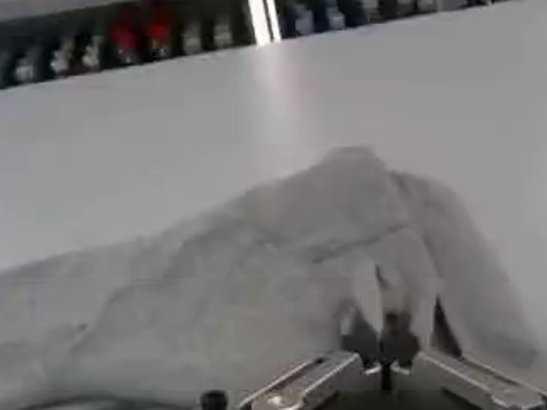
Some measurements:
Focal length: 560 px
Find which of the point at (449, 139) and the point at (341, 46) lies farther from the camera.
point at (341, 46)

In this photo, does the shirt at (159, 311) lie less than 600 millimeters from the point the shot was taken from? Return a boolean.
true

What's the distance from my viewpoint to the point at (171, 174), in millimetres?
377

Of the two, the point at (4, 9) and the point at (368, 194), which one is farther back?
point at (4, 9)

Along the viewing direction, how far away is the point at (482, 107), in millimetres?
385

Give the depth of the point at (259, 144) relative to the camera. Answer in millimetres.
390

